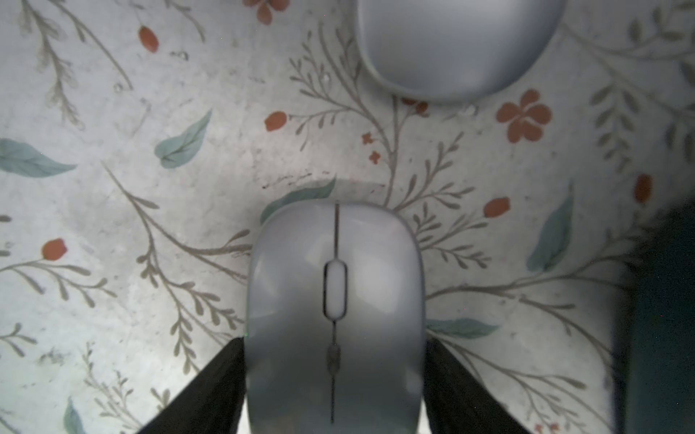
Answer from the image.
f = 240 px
the 3d offset from hand to the mouse at (440, 50) in hand frame
(A) 2.8cm right, 9.6cm down and 1.9cm forward
(B) 2.8cm left, 9.6cm up and 1.9cm forward
(C) 2.8cm right, 9.6cm up and 1.9cm forward
(D) 2.8cm left, 9.6cm down and 1.9cm forward
C

